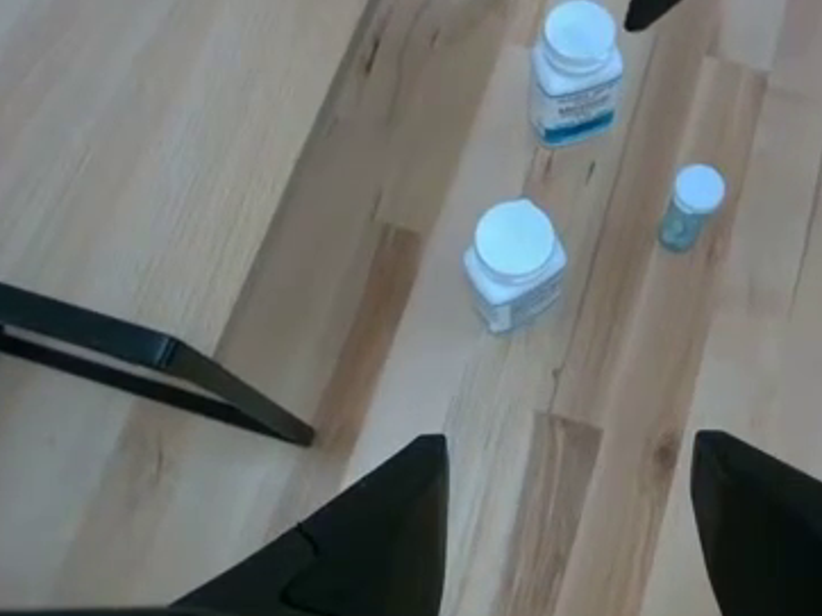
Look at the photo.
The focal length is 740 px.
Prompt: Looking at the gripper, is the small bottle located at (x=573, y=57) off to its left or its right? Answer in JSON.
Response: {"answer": "right"}

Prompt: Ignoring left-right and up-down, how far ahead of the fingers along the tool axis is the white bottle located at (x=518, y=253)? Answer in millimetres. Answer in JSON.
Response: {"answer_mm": 256}

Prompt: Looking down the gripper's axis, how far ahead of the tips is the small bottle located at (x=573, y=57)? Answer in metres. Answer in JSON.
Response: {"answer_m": 0.323}

